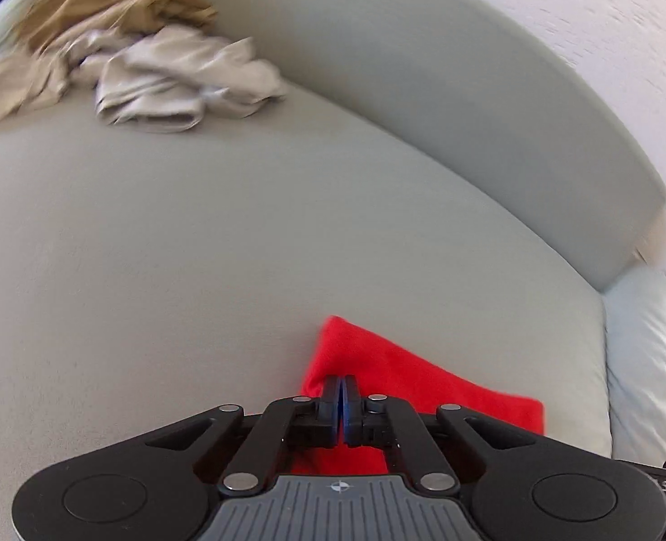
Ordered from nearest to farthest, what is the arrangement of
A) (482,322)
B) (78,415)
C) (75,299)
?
(78,415)
(75,299)
(482,322)

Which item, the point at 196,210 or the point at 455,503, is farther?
the point at 196,210

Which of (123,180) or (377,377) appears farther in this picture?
(123,180)

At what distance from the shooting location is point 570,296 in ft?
1.168

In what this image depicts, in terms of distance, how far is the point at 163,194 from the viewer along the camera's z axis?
0.651 feet

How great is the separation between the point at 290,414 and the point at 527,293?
304mm

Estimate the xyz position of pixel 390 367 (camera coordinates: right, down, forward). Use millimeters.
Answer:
(29, 49, 162)

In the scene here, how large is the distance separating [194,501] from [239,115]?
0.309 meters

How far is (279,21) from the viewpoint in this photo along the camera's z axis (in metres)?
0.378

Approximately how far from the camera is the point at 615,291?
1.365 ft

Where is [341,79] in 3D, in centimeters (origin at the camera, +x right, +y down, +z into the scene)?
(1.0, -25.9, 40.0)

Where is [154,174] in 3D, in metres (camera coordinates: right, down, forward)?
(-0.125, -0.070, 0.206)

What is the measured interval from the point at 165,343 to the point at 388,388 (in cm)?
11.1

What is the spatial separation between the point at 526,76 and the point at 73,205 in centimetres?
51.8

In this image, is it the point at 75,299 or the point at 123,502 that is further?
the point at 75,299

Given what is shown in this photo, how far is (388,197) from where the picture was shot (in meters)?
0.294

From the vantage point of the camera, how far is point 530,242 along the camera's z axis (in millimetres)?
380

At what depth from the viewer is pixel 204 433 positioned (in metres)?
0.074

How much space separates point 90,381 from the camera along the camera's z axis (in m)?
0.113

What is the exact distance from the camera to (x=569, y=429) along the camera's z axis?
0.727ft

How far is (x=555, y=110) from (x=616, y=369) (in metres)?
0.373

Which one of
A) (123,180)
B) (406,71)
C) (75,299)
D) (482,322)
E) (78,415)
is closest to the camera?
(78,415)

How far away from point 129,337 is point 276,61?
42.1cm
